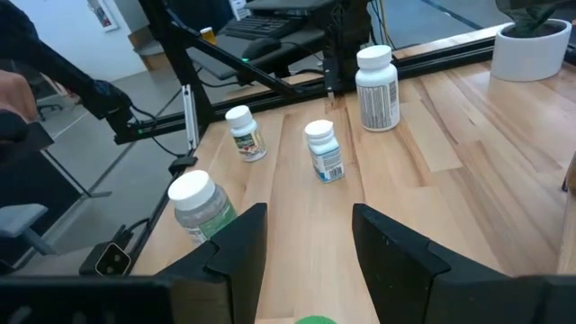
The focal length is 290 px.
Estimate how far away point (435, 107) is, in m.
0.512
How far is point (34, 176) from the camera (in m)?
2.080
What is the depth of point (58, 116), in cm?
434.4
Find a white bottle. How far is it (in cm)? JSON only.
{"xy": [376, 75], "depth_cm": 44.4}
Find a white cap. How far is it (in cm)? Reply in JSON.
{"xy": [191, 190], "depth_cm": 31.5}
